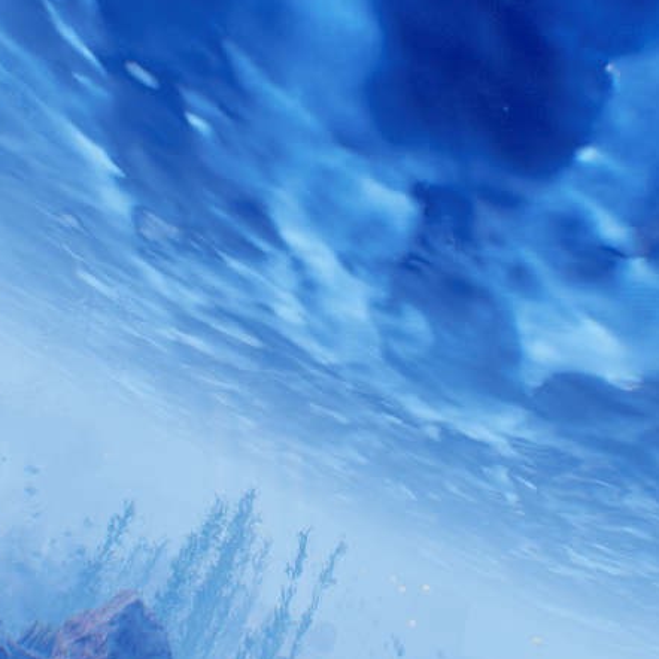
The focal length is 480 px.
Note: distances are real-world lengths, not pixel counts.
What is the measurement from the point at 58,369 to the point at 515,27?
160ft

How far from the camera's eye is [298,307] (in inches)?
543

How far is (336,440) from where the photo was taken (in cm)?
2434

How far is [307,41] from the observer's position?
6.89 metres

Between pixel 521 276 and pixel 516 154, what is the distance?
106 inches

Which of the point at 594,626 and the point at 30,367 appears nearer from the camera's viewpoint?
the point at 594,626

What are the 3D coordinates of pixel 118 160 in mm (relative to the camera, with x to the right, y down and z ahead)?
(-5023, -3992, 11261)

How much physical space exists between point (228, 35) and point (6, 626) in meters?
20.6

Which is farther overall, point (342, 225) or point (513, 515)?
point (513, 515)

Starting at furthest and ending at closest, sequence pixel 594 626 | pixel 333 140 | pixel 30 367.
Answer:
pixel 30 367 > pixel 594 626 > pixel 333 140

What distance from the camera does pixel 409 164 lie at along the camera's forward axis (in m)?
7.97

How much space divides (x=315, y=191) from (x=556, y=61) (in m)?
4.64

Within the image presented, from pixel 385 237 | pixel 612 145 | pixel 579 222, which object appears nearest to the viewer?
pixel 612 145

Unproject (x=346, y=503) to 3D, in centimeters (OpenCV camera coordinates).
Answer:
(138, 1475, 3990)

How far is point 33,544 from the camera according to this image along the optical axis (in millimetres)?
27532

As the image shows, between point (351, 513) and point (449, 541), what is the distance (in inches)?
447

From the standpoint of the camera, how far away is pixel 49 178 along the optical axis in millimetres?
13400

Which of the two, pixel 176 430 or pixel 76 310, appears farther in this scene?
pixel 176 430

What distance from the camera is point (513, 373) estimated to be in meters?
12.0

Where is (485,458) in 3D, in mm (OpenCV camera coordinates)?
(5715, 4796, 17706)

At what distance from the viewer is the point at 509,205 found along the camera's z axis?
7846 mm

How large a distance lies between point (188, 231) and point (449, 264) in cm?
702

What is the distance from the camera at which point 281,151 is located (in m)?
8.88
